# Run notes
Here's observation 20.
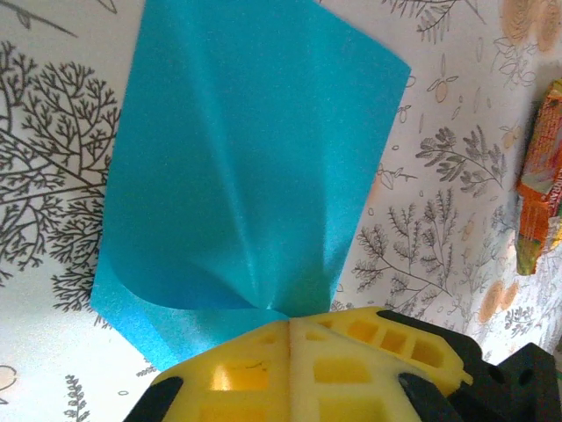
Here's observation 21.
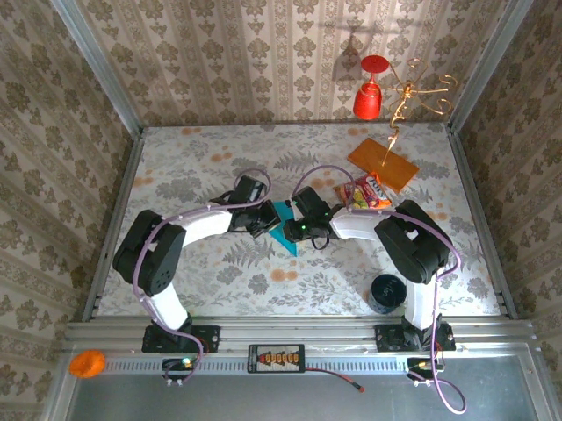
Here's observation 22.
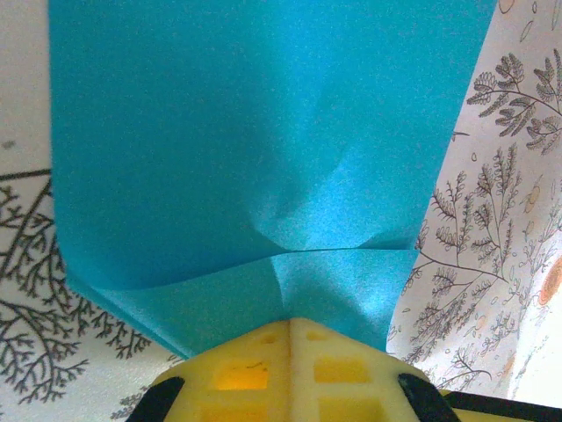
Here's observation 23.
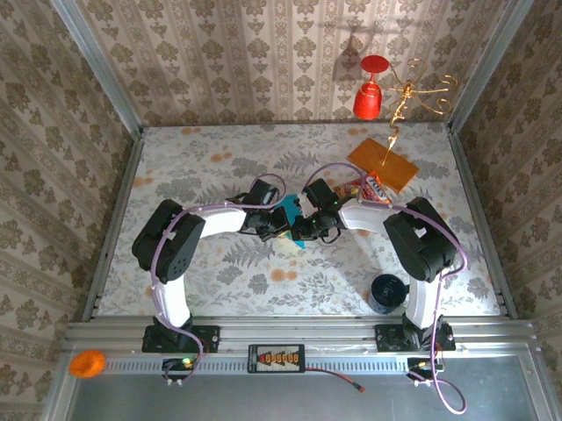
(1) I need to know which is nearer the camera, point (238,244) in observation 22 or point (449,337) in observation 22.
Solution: Point (238,244) in observation 22 is closest.
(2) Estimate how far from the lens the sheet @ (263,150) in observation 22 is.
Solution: 7.1 centimeters.
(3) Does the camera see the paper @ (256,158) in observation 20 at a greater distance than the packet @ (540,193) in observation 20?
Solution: No.
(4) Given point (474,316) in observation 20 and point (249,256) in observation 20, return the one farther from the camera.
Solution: It would be point (474,316) in observation 20.
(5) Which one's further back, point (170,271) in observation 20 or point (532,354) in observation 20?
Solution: point (532,354) in observation 20
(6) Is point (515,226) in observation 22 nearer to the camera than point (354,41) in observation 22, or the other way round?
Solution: Point (354,41) in observation 22 is the nearer one.
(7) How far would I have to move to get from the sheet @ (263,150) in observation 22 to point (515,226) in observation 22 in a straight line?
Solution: It's about 14.7 centimeters.
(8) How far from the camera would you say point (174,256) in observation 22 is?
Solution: 6.7 centimeters from the camera.
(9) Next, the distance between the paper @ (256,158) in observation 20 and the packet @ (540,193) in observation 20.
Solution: I get 21.1 centimeters.
